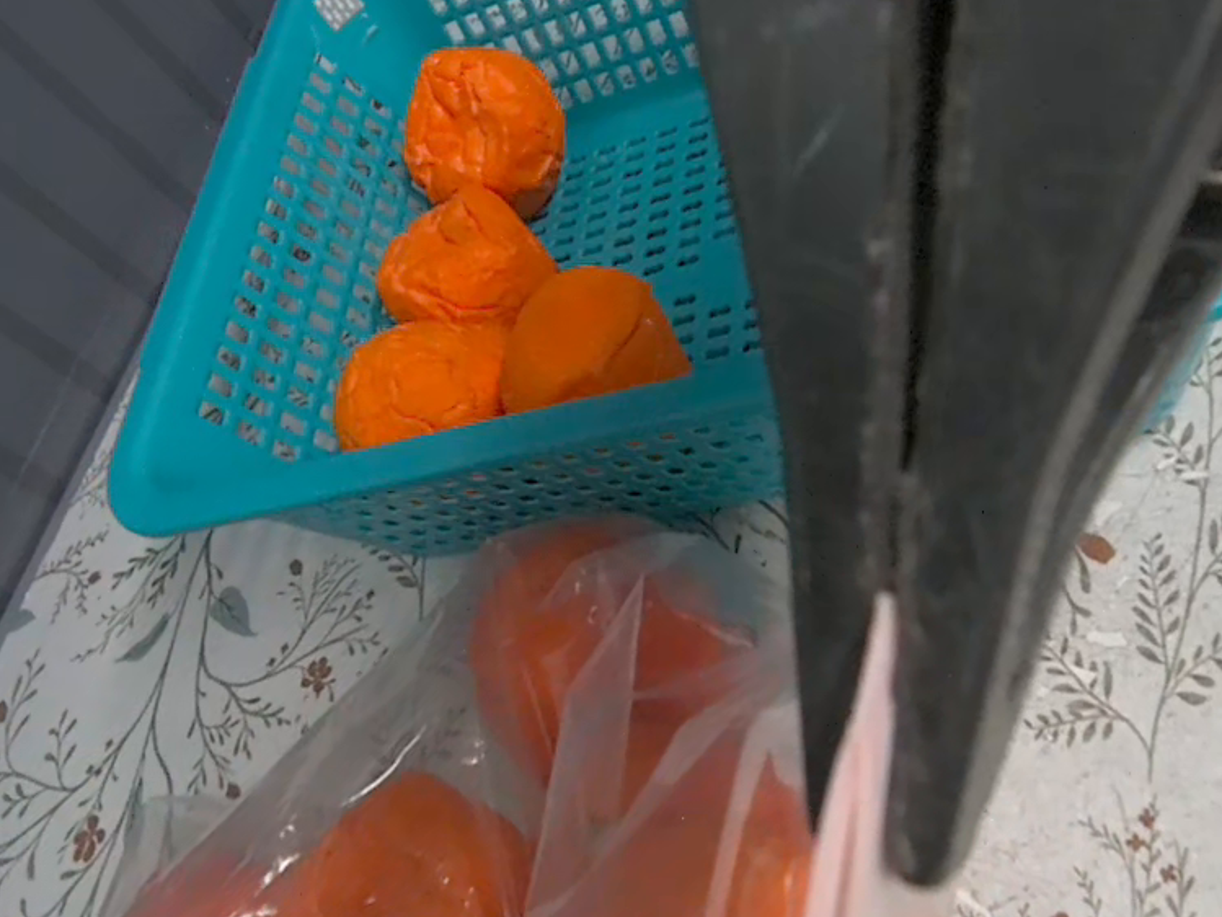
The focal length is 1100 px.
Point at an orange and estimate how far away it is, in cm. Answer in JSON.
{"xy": [483, 126], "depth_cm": 44.4}
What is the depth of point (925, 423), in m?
0.078
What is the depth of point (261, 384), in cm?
38.9
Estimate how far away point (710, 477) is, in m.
0.338
